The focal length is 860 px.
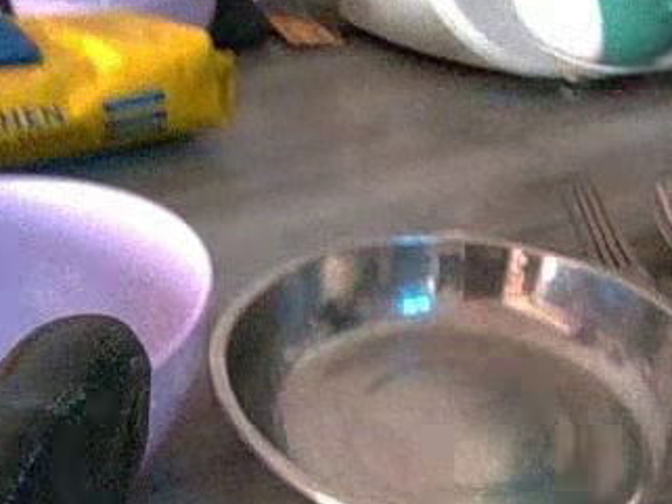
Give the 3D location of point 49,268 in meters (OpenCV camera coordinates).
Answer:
(-0.090, 0.006, 0.270)

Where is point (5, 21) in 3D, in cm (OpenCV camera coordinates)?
(-17.4, -12.0, 45.9)

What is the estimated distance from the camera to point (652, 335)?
0.281m

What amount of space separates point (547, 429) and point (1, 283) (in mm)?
178

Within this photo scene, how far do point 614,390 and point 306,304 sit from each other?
108 mm

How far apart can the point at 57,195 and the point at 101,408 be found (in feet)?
0.669

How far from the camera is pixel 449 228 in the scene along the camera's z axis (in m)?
0.401

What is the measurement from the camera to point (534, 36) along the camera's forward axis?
22.76 inches

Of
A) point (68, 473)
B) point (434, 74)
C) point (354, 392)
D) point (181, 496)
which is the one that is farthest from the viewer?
point (434, 74)

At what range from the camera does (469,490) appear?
9.46 inches

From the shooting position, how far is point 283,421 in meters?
0.255

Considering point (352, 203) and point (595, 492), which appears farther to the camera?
point (352, 203)

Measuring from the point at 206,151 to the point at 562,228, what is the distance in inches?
7.87

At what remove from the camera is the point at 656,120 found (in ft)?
1.837

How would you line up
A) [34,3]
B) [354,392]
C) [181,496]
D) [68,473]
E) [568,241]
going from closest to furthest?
[68,473] < [181,496] < [354,392] < [568,241] < [34,3]

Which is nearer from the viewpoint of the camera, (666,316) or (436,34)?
(666,316)

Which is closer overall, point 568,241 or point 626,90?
point 568,241

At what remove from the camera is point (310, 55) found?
2.191 feet

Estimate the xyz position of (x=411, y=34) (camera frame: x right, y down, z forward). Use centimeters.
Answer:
(5.5, -15.6, 62.6)

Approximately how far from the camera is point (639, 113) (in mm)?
572

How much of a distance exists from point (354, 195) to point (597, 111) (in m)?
0.226

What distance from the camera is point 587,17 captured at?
1.914 feet

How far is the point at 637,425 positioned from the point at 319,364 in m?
0.104
